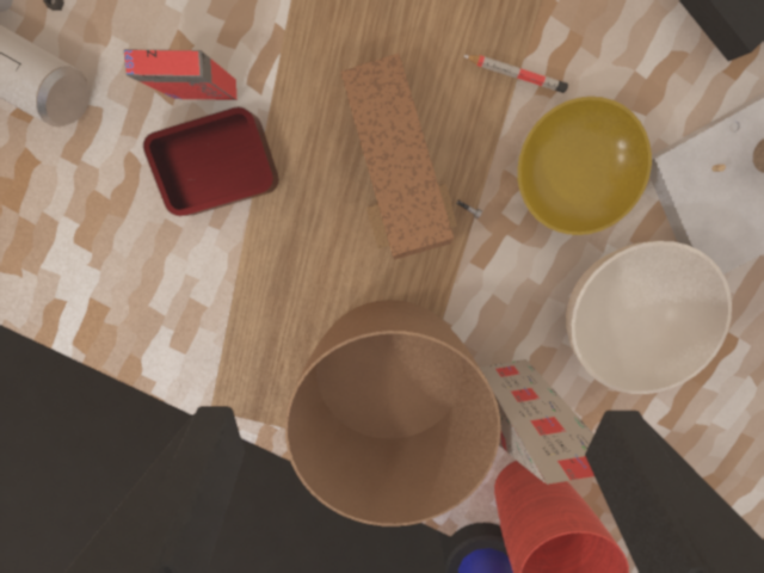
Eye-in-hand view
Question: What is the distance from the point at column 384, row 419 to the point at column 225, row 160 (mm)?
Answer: 303 millimeters

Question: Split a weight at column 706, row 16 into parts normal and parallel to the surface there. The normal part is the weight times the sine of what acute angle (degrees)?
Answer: 0 degrees

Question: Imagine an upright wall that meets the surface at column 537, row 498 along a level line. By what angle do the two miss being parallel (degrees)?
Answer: 4 degrees

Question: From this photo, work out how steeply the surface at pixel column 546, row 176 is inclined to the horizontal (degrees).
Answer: 0 degrees

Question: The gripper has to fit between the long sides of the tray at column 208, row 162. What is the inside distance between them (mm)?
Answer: 63 millimeters

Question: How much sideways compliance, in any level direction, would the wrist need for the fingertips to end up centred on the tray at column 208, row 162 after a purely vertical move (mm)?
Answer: 187 millimeters

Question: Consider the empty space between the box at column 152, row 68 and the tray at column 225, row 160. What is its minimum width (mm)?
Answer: 12 millimeters

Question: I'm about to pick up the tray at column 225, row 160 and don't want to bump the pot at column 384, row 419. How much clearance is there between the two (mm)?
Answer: 134 millimeters

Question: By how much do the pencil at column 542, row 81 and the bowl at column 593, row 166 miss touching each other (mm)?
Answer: 18 millimeters

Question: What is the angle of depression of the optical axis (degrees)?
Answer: 78 degrees

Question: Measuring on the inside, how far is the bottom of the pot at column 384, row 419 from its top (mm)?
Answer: 112 millimeters

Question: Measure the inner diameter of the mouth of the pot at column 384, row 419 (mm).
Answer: 162 millimeters

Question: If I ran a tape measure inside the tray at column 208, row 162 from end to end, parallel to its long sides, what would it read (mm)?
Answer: 91 millimeters

